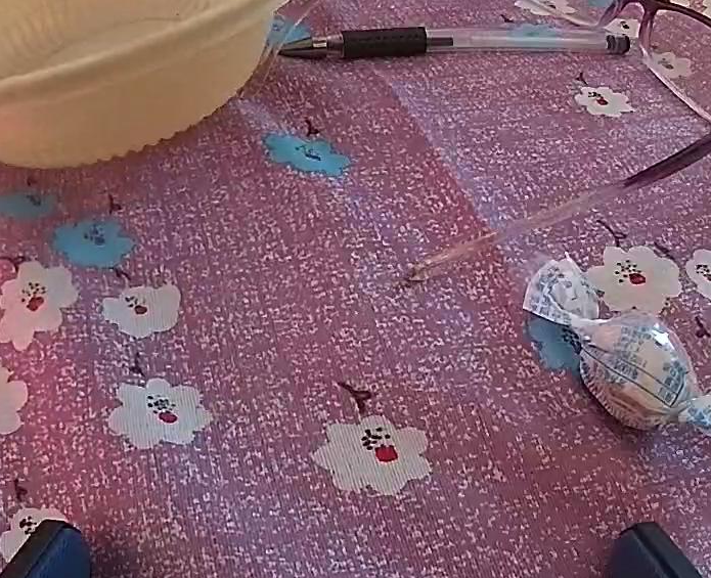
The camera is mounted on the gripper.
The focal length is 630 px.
### Measure how much further back point 578,121 is relative to point 412,224. I need it in cm. Number only.
3.2

### Measure how much further back point 281,336 is relative to point 600,546. I need it in cm. Number only.
3.1

### Measure how much further back point 498,164 is relative to point 61,574. I need it in cm. Number only.
8.6

### In this picture, how far from the camera is point 360,420? I need it in cm. Number only.
12.6

